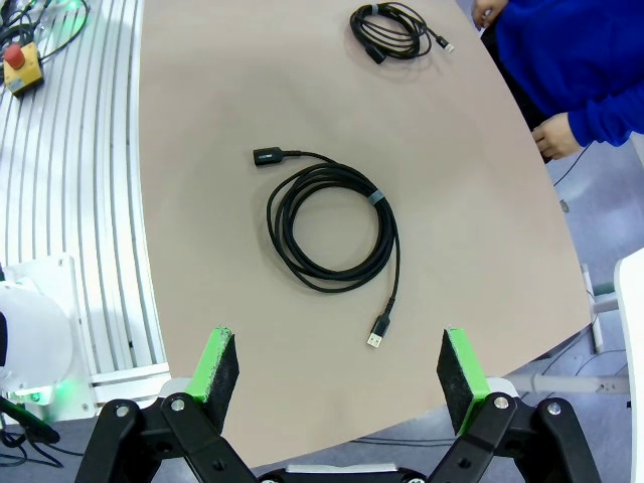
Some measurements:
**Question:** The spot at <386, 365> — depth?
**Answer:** 383mm

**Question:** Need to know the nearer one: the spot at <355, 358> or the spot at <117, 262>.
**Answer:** the spot at <355, 358>

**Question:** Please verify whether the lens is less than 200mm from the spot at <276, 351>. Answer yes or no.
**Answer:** no

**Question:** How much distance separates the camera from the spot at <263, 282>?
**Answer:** 375mm

